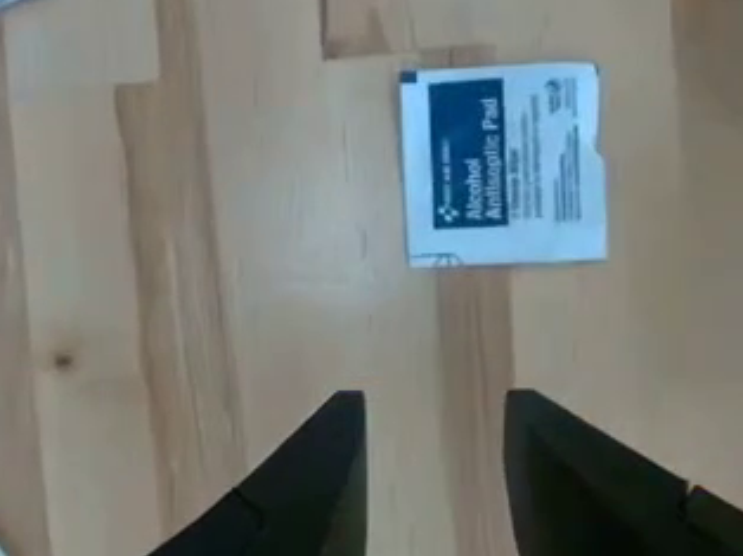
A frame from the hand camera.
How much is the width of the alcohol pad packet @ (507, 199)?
5.0cm.
